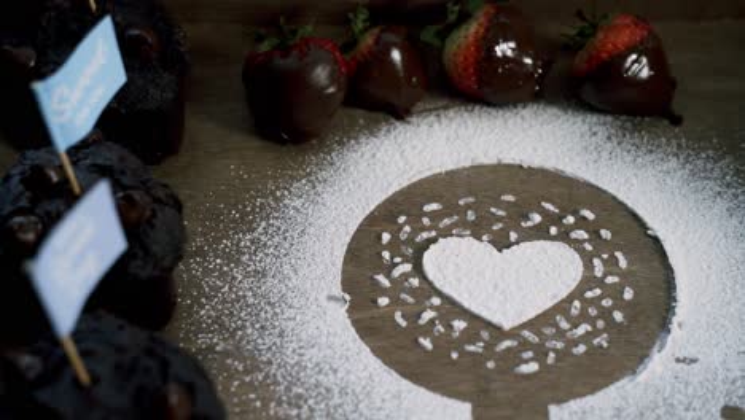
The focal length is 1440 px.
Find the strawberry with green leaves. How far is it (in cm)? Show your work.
Location: (295, 83)
Edges: (287, 140), (301, 27)
Size in pixels = sqrt((301 - 287)^2 + (140 - 27)^2) = 114 px
Actual size: about 4.3 cm
Depth = focal length * actual size / size in pixels = 1440 * 4.3 / 114 = 54.3 cm
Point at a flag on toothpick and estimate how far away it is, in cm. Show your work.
Location: (77, 263)
Edges: (78, 377), (102, 180)
Size in pixels = sqrt((102 - 78)^2 + (377 - 180)^2) = 198 px
Actual size: about 5.6 cm
Depth = focal length * actual size / size in pixels = 1440 * 5.6 / 198 = 40.7 cm
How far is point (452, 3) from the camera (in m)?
0.602
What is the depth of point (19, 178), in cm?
47.7
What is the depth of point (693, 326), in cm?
50.9
